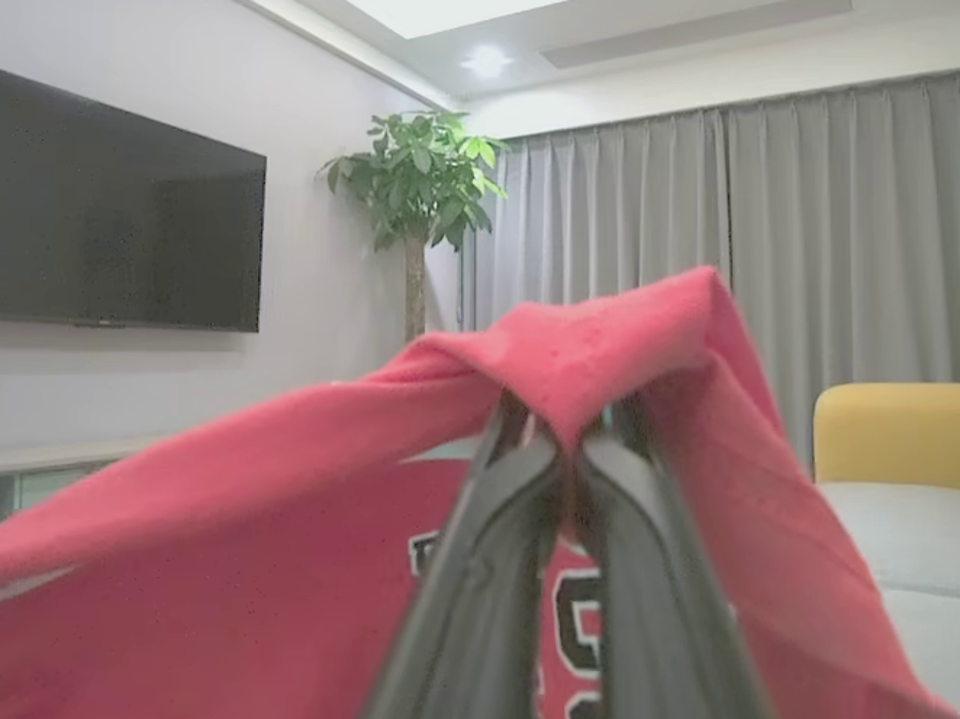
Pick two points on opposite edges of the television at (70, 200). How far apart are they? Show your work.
Real size ≈ 70.8 cm
Edge pixels: (60, 322), (79, 96)
Size in pixels = √((79 - 60)² + (322 - 96)²) = 227 px
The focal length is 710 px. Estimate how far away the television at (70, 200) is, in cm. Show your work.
Distance from the camera = focal length × real size / size in pixels = 710 × 70.8 / 227 = 221.4 cm
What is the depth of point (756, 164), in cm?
357.5
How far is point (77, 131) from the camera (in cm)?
219.7
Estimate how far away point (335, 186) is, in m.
3.309
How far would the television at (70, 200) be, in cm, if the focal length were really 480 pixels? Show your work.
Distance from the camera = focal length × real size / size in pixels = 480 × 70.8 / 227 = 149.7 cm
